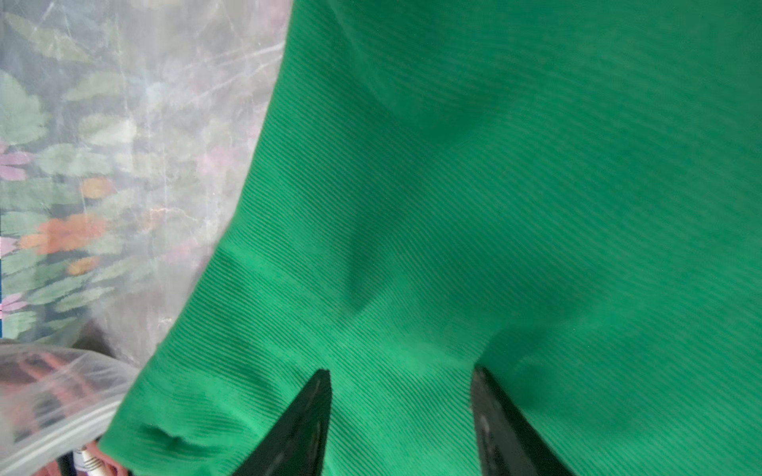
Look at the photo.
[request] tool tip to the green cloth @ (501, 204), in tool frame
[reply] Right: 34 millimetres / up: 58 millimetres / forward: 16 millimetres.
